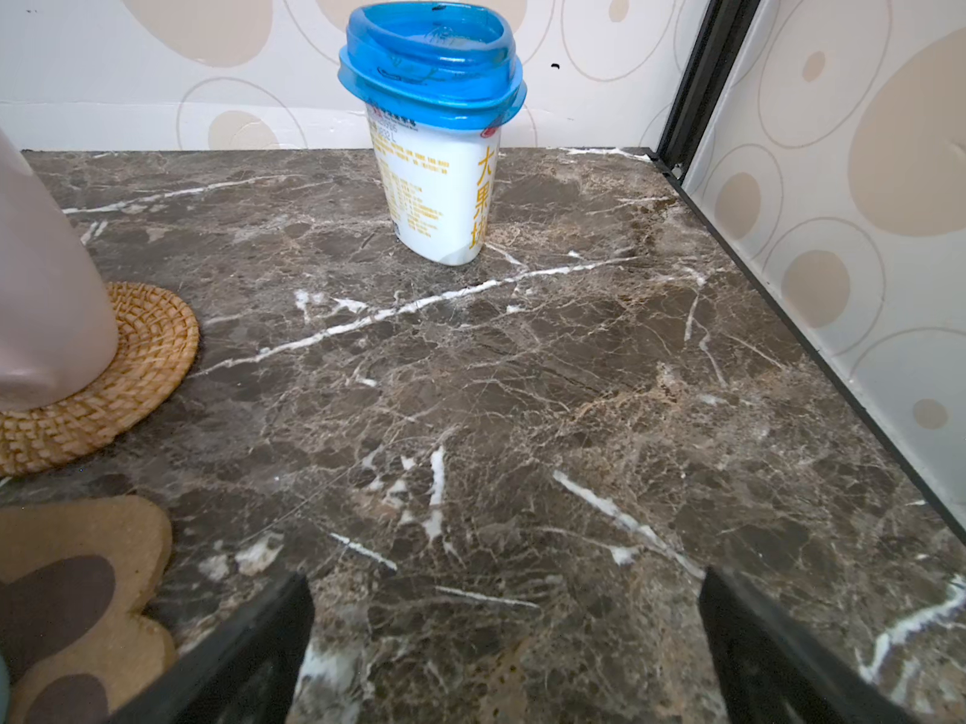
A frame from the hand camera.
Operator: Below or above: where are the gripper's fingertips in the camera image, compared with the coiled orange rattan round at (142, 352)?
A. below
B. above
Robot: A
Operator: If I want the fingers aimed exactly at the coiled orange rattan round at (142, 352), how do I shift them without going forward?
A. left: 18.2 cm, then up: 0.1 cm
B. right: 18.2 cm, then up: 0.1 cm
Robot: A
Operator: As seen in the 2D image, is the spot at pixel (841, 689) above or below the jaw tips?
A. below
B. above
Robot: A
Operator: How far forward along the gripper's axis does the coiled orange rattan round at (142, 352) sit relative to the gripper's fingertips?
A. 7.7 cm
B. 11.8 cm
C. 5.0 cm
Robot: B
